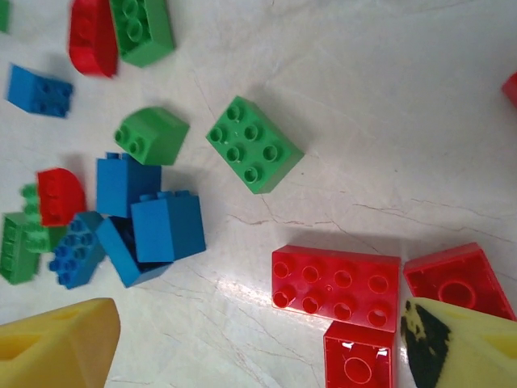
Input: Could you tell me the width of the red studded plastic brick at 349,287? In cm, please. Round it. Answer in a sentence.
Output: The breadth of the red studded plastic brick at 349,287 is about 3 cm.
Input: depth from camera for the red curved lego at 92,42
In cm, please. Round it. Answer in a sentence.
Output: In camera coordinates, the red curved lego at 92,42 has a depth of 23 cm.
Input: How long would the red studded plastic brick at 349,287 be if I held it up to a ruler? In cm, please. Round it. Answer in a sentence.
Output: The estimate for the length of the red studded plastic brick at 349,287 is 6 cm.
